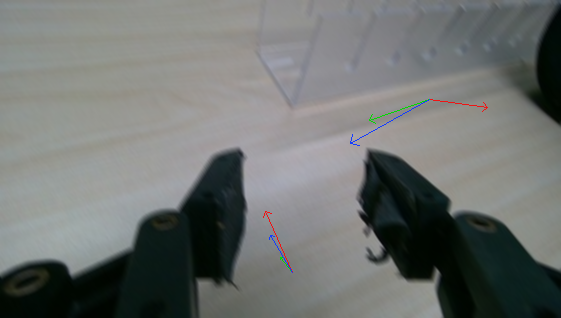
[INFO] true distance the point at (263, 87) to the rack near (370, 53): 8 cm
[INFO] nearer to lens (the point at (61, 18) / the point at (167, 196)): the point at (167, 196)
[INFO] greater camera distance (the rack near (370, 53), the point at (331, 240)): the rack near (370, 53)
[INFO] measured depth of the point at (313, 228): 15 cm
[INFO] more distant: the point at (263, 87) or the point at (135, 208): the point at (263, 87)
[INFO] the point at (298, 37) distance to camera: 24 cm
